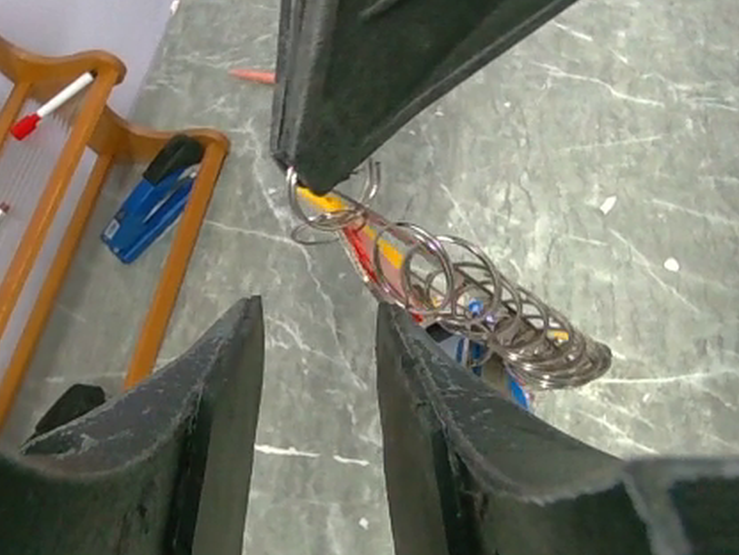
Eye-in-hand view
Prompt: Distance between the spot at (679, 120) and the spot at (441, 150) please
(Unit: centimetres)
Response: I'd say 20.4 centimetres.

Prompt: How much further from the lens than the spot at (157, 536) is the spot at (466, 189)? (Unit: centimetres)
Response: Something like 55.9 centimetres.

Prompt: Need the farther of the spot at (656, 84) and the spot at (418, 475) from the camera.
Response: The spot at (656, 84) is further.

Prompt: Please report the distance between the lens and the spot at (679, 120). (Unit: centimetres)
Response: About 58.1 centimetres.

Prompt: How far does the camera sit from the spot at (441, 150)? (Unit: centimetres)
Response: Its depth is about 66.0 centimetres.

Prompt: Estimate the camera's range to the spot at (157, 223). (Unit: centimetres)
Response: Maybe 74.1 centimetres.

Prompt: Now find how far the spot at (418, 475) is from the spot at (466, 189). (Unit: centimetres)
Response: The distance is about 55.2 centimetres.

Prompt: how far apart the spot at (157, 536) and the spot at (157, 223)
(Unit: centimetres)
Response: ~70.7 centimetres

